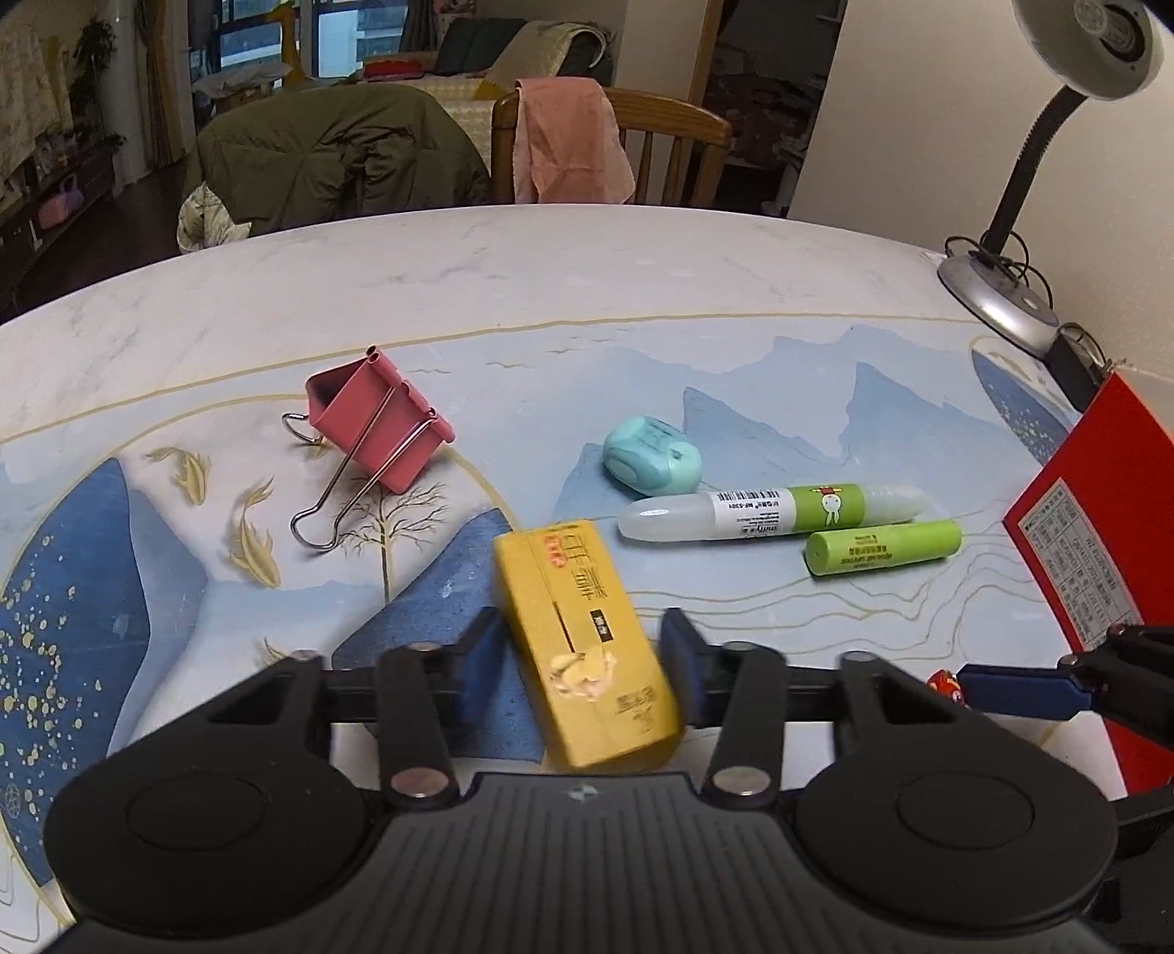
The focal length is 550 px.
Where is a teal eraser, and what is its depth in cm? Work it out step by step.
Position in the image: (652, 454)
Edge pixels: (605, 438), (701, 480)
Apparent span = sqrt((701 - 605)**2 + (480 - 438)**2) = 105 px
Actual span ~ 4.0 cm
Depth = focal length * actual span / apparent span = 550 * 4.0 / 105 = 21.0 cm
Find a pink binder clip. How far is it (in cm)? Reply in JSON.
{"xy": [373, 433], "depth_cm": 17.8}
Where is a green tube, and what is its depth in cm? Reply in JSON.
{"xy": [885, 547], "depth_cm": 19.3}
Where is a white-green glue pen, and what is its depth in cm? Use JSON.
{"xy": [771, 511], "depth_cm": 19.6}
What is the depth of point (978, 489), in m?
0.25
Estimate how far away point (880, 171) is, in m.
0.76
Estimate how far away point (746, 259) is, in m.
0.39
